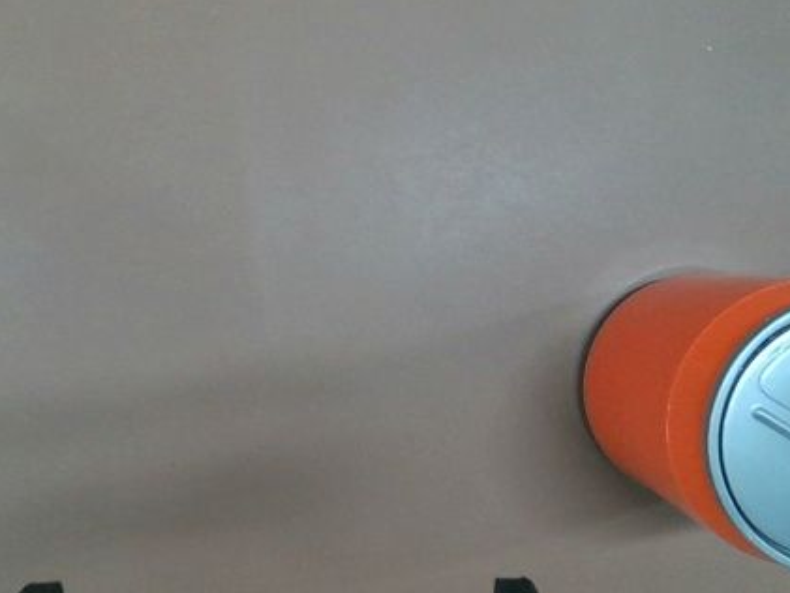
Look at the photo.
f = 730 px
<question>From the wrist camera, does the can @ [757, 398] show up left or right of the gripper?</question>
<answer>Right</answer>
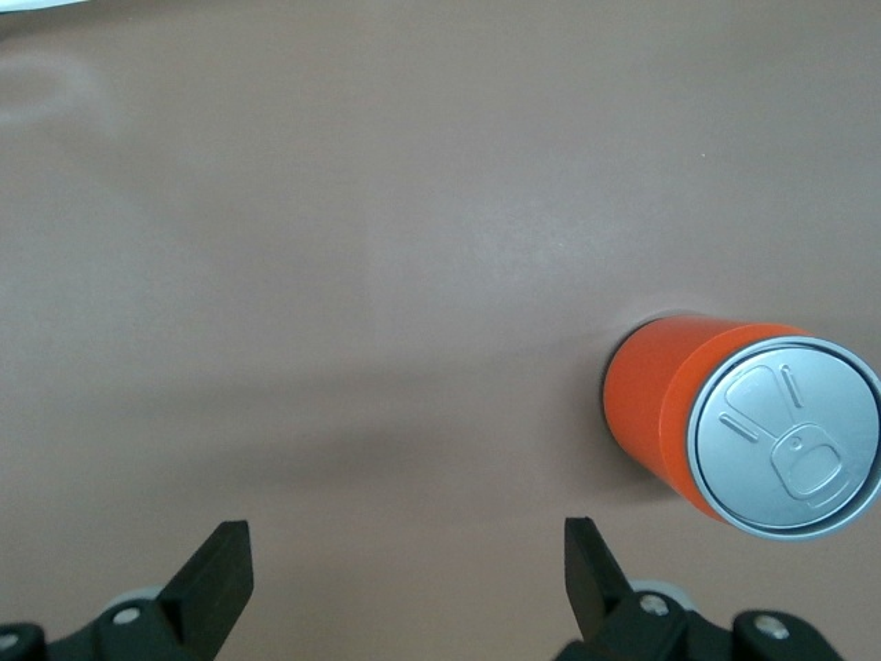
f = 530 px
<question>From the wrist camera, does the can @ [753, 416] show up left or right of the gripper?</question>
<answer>Right</answer>
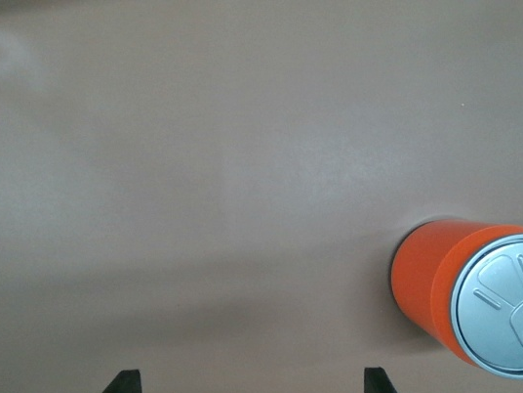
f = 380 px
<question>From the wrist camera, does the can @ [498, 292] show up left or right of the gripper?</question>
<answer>Right</answer>
